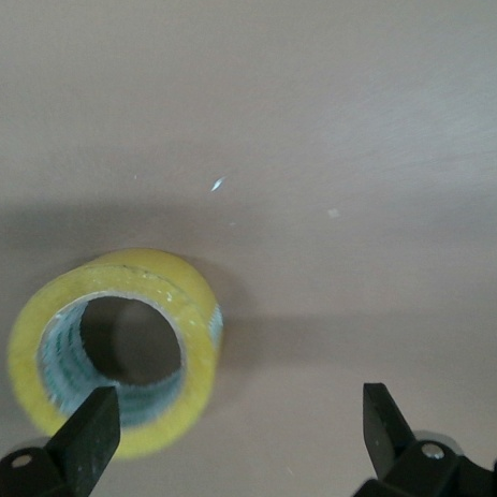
How far do I need to slide sideways to line up with the tape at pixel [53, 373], in inches? -> 4 to the left
